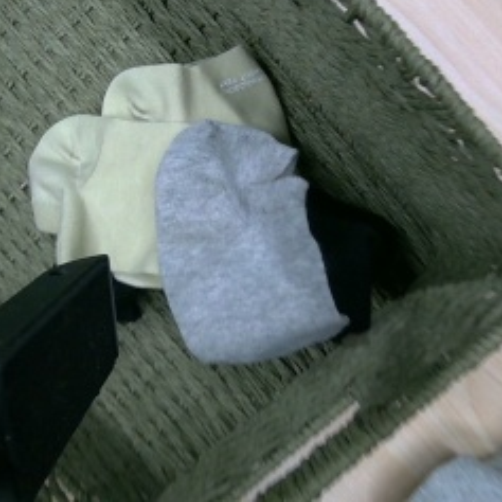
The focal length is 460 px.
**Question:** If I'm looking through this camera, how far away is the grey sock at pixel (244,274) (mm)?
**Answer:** The grey sock at pixel (244,274) sits about 205 millimeters away.

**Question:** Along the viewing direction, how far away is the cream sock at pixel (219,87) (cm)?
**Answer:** Close to 24.4 centimeters.

